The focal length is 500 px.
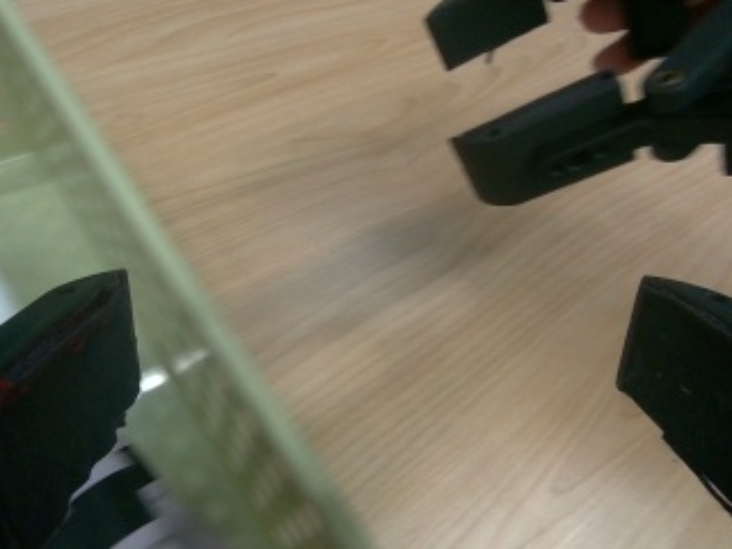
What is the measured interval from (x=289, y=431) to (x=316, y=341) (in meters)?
0.105

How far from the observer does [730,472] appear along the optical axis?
7.2cm

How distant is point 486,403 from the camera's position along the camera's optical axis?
0.769 ft

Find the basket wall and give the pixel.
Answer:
(193, 353)

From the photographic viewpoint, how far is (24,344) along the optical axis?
58mm

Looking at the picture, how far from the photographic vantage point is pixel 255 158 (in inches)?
11.01

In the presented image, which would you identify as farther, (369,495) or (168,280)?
(369,495)

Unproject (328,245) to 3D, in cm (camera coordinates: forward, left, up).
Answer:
(26.0, 2.0, 1.5)

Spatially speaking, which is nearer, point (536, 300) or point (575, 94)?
point (575, 94)

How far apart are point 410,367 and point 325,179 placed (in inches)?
4.65

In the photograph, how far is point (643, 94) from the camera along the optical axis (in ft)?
0.377

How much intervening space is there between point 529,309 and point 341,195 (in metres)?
0.119

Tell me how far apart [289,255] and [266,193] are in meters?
0.042

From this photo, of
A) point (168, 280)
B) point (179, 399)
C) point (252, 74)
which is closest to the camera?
point (168, 280)

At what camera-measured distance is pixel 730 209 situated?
14.33 inches

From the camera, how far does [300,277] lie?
0.245 meters

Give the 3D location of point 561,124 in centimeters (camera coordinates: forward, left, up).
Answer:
(12.2, -4.7, 3.6)

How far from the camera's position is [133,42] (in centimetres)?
30.9
